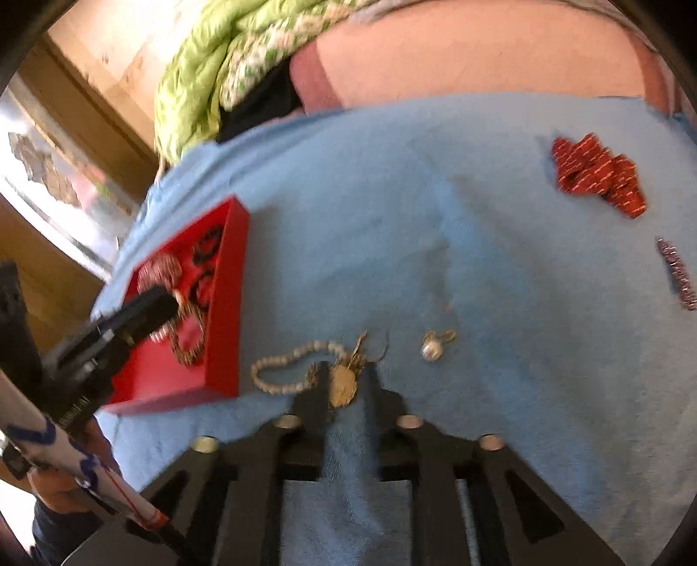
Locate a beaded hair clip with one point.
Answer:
[678, 274]

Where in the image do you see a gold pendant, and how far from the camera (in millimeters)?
[342,385], 157 millimeters

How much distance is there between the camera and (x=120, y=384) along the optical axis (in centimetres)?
26.1

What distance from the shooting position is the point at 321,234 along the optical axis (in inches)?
9.42

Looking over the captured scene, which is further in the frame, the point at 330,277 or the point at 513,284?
the point at 330,277

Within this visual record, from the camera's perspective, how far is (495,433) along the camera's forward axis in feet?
0.363

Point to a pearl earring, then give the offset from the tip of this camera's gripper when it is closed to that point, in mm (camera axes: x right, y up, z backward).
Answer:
(432, 348), offset (49, 9, -15)

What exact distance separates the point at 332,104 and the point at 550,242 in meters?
0.461

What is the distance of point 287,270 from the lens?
23.4 cm

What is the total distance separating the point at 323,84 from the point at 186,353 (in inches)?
19.59

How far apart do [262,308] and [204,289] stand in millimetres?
98

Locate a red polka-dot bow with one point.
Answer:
(599,176)

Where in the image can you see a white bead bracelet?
(283, 368)

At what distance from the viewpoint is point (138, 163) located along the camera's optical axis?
2.594 feet

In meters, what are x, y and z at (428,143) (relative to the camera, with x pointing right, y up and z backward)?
(0.093, 0.174, -0.249)

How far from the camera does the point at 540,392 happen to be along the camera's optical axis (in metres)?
0.109

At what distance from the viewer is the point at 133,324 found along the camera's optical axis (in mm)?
117

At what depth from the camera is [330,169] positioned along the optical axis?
29.5cm

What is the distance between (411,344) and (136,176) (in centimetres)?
126.4

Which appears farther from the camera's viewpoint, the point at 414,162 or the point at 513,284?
the point at 414,162

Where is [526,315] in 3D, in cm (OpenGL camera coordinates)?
(10.9, -0.9, -13.3)

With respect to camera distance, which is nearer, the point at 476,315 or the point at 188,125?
the point at 476,315
